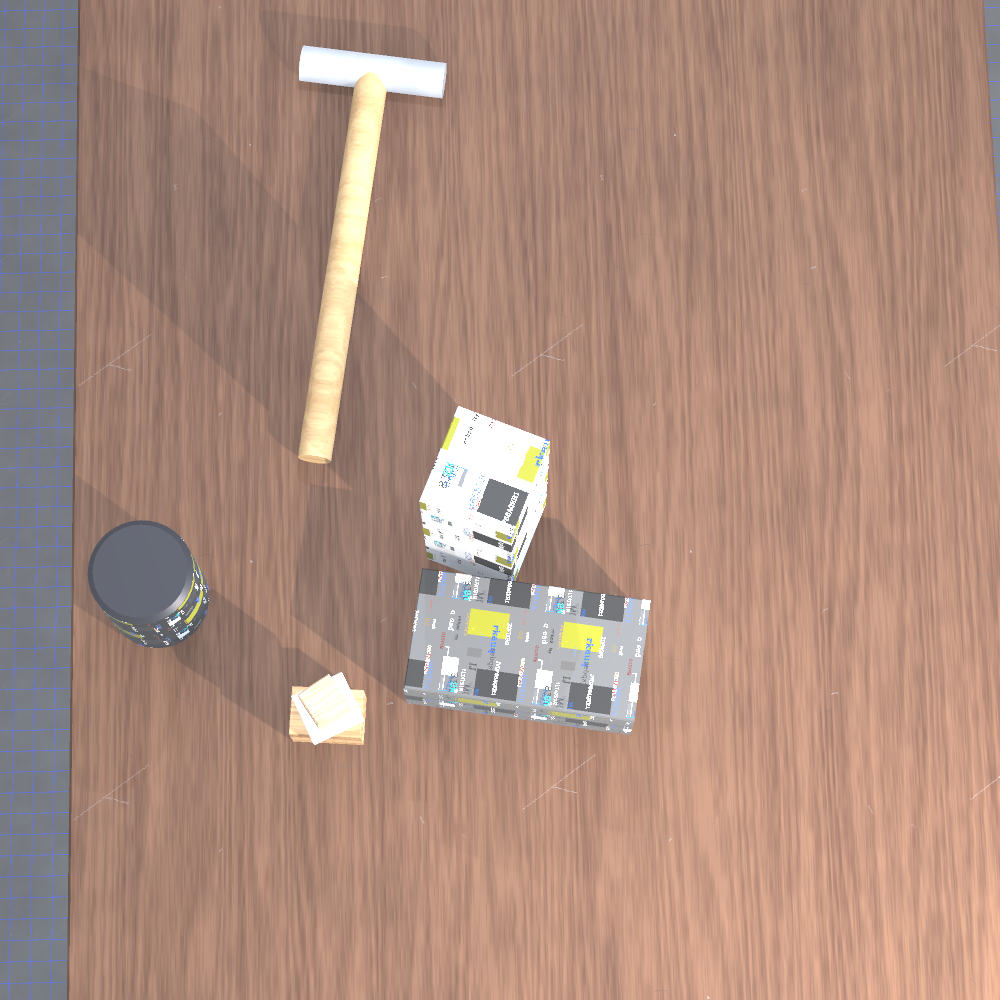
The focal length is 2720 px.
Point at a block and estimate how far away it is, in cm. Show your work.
Location: (324, 702)
Endpoints: (313, 685), (335, 719)
Span in pixels = √((335 - 313)² + (719 - 685)²) = 40 px
Physical span ≈ 2.8 cm
Depth = focal length × physical span / span in pixels = 2720 × 2.8 / 40 = 190.4 cm
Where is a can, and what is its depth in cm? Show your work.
Location: (148, 584)
Endpoints: (107, 615), (190, 552)
Span in pixels = √((190 - 107)² + (615 - 552)²) = 104 px
Physical span ≈ 7.2 cm
Depth = focal length × physical span / span in pixels = 2720 × 7.2 / 104 = 188.3 cm
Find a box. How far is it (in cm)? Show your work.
Location: (526, 651)
Endpoints: (412, 635), (641, 667)
Span in pixels = √((641 - 412)² + (667 - 635)²) = 231 px
Physical span ≈ 16.3 cm
Depth = focal length × physical span / span in pixels = 2720 × 16.3 / 231 = 191.9 cm
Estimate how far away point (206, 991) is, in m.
1.943
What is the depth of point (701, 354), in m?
2.044
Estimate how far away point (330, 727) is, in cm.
190.7
